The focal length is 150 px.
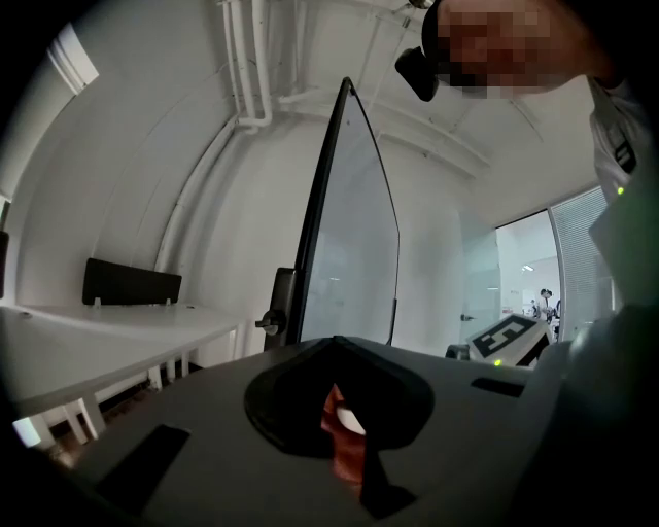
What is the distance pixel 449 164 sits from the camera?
2.038 metres

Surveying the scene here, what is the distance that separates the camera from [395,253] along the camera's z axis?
3.899 ft

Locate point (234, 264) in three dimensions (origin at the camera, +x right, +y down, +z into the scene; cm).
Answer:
(-93.1, 2.1, 135.8)

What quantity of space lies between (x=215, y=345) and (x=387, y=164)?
2917 millimetres

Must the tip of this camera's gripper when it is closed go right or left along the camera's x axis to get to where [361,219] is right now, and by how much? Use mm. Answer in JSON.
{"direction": "right", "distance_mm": 71}

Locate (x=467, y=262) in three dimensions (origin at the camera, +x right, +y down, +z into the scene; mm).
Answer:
(1877, 16, 1734)

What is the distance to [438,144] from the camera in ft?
5.772

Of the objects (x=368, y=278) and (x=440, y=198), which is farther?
(x=440, y=198)

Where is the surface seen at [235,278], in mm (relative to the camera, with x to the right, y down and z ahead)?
(-908, 158, 1339)

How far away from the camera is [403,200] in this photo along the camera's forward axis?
1.789 m

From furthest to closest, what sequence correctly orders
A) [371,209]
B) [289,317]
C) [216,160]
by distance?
[216,160] → [371,209] → [289,317]

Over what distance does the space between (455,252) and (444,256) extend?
237 millimetres

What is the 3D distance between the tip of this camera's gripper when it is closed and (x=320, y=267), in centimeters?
12.1

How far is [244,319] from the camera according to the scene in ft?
4.209

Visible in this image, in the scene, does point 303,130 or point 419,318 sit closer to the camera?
point 419,318

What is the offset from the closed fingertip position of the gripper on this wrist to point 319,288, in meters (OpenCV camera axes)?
(-0.024, -0.015, 0.109)

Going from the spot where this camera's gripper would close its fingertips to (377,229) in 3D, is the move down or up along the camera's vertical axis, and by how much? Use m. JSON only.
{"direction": "up", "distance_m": 0.176}

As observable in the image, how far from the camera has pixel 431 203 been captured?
1855 mm

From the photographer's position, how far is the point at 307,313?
18.9 centimetres

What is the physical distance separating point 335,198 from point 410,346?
1.813 metres

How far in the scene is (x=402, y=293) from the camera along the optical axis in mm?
1555

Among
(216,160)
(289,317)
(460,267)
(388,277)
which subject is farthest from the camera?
(460,267)

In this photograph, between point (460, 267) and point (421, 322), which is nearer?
point (421, 322)

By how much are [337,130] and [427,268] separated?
1.832 meters

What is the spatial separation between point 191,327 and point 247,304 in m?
0.618

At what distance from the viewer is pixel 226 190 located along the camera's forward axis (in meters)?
1.450

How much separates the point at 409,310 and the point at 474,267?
1.265 meters
